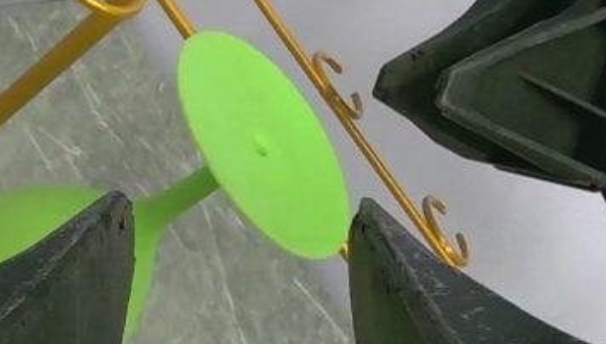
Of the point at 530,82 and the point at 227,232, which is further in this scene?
the point at 227,232

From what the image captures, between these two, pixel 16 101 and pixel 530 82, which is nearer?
pixel 530 82

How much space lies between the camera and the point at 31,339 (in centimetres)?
8.4

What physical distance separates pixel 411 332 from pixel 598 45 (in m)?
0.229

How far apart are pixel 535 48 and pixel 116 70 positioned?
0.589 metres

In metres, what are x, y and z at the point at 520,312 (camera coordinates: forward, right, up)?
(0.091, 0.026, -0.017)

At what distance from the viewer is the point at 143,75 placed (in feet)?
2.653

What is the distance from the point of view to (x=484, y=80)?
0.819 feet

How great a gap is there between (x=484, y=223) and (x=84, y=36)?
65.2 centimetres

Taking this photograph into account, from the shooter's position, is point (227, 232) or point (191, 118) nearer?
point (191, 118)

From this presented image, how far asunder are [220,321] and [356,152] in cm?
26.4

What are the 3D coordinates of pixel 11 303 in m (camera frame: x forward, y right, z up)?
(0.088, -0.035, -0.016)

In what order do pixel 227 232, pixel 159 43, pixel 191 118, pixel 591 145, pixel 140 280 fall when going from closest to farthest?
pixel 191 118, pixel 140 280, pixel 591 145, pixel 227 232, pixel 159 43

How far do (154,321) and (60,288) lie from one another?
22.10 inches

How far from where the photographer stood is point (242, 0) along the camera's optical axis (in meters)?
0.833

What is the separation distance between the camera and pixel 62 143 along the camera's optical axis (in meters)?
0.653

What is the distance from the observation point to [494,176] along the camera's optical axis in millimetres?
828

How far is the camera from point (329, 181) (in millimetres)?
237

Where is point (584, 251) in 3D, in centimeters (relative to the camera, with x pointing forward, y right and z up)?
(83.4, 31.1, -8.6)

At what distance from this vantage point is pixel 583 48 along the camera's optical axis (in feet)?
0.904

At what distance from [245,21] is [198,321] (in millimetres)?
350

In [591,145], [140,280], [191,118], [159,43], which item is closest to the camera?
[191,118]

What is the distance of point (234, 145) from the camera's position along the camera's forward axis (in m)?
0.202
